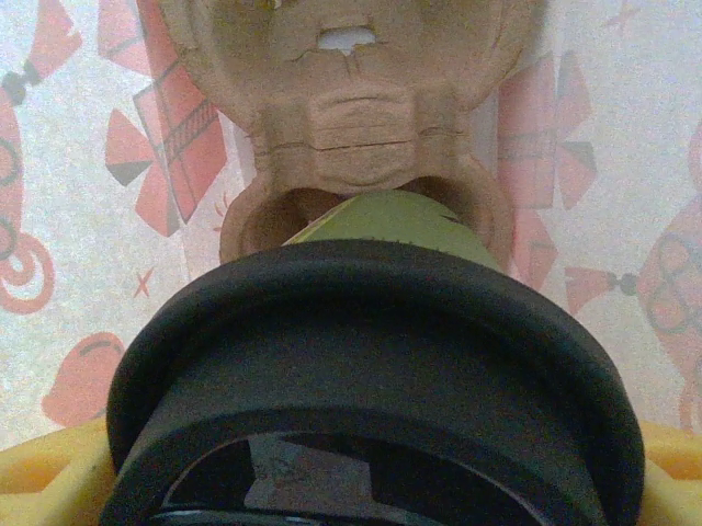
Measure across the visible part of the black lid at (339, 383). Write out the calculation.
True size ≈ 8.0 cm
Edge pixels: (112, 383), (622, 383)
Apparent size = 622 − 112 = 510 px
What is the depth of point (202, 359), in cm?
6.5
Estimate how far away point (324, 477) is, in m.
0.065
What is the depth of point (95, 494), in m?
0.068
